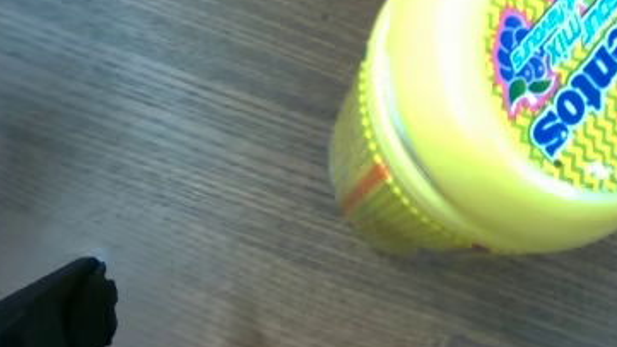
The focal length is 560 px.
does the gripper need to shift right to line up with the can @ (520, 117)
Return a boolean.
true

